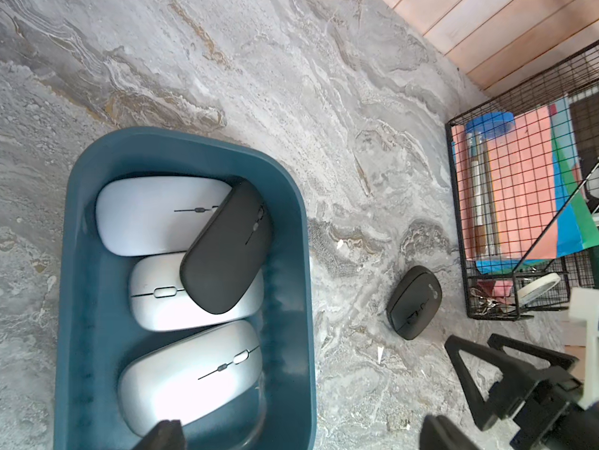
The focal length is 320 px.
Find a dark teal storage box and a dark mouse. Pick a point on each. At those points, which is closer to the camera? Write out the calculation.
Dark teal storage box: pixel (251, 441), depth ≈ 27.9 cm
Dark mouse: pixel (413, 304), depth ≈ 38.8 cm
Compare the depths: 27.9 < 38.8
Answer: dark teal storage box
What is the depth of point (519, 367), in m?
0.26
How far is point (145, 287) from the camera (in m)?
0.24
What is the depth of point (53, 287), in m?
0.23
